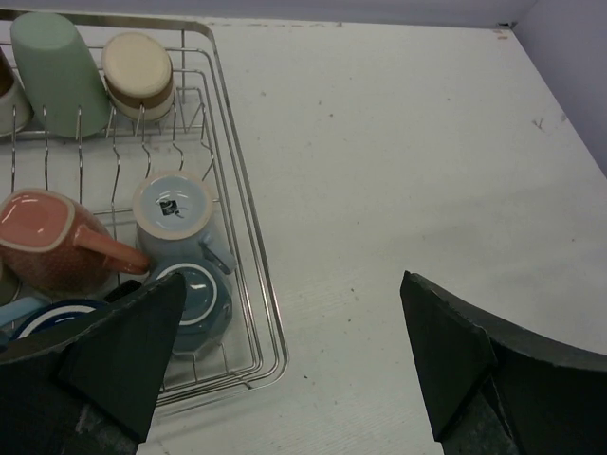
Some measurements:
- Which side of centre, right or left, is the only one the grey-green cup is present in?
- left
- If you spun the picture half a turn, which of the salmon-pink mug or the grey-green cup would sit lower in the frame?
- the grey-green cup
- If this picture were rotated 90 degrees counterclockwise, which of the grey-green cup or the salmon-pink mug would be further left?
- the grey-green cup
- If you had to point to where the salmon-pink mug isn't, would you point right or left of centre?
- right
